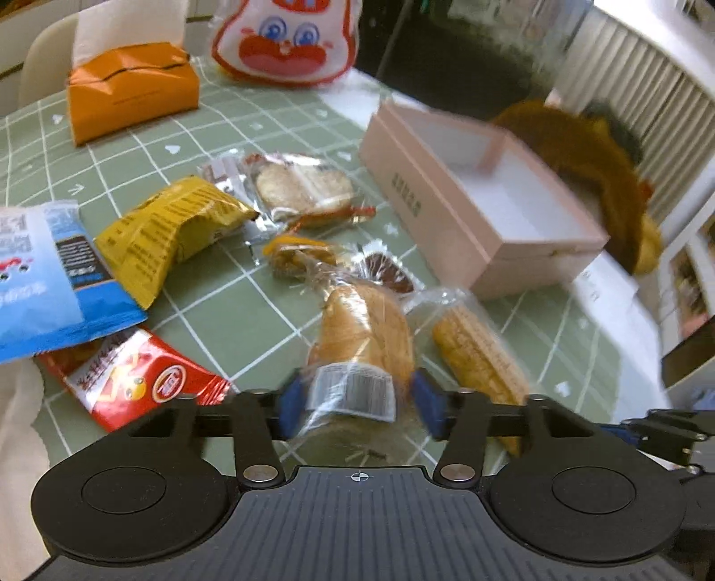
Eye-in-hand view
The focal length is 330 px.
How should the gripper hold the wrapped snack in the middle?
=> Grip it gently so the contents don't get crushed or the wrapper torn.
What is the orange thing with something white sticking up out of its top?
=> It looks like a pack of tissues.
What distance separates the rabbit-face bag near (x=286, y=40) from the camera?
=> 0.341 metres.
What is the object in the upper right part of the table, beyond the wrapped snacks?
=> An open pinkish box
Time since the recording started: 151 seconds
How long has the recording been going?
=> The recording has been going for 151 seconds.
